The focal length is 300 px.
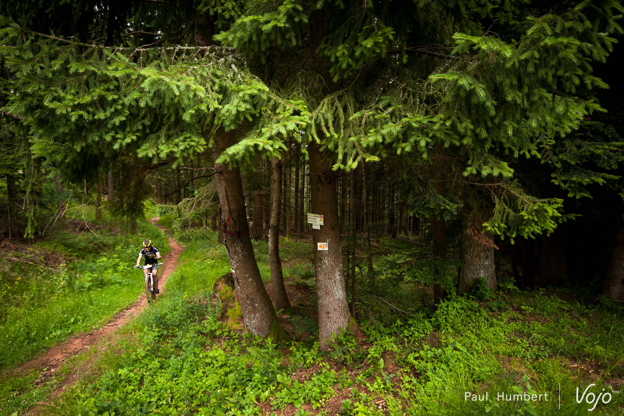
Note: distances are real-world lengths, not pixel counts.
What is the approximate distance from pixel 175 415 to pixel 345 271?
4789mm

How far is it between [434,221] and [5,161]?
12.9 meters

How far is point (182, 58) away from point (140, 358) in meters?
5.54

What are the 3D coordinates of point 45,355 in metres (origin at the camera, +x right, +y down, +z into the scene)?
(-5.75, 3.17, 6.36)

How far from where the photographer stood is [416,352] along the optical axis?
5.04 m

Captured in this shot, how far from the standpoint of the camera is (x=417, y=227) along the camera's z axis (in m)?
12.6

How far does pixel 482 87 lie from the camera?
3.18m

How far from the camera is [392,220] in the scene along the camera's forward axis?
8492 millimetres

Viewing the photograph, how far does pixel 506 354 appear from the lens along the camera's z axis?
14.9ft

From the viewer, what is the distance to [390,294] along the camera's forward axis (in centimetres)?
698

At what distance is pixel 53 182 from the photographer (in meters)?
11.1

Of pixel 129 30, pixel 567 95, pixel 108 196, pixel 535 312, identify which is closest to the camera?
pixel 567 95

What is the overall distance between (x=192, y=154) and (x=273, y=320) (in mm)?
4301

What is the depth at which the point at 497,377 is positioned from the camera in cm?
392

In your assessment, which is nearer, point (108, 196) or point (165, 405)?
point (165, 405)

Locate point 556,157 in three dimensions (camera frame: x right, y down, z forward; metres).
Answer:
(4.27, -0.88, 5.16)

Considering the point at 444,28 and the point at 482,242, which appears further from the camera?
the point at 482,242

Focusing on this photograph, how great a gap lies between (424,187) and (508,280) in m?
3.18

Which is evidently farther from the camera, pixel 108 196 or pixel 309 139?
pixel 108 196

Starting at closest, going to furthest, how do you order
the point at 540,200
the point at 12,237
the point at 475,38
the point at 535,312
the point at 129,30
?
1. the point at 475,38
2. the point at 540,200
3. the point at 535,312
4. the point at 129,30
5. the point at 12,237

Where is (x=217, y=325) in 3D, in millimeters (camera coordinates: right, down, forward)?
(-2178, 2710, 6816)

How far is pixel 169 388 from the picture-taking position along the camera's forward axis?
15.8ft

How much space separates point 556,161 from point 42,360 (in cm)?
1070
